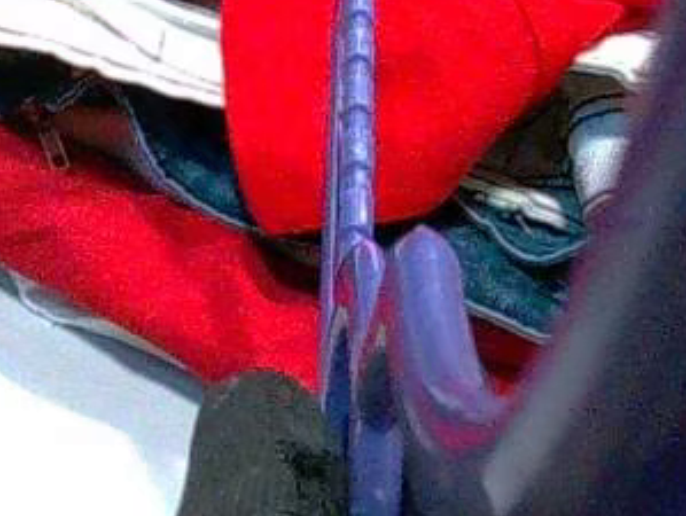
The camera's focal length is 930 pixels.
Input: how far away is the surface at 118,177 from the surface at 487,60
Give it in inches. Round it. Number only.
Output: 4
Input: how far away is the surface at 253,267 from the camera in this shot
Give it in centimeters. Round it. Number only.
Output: 22
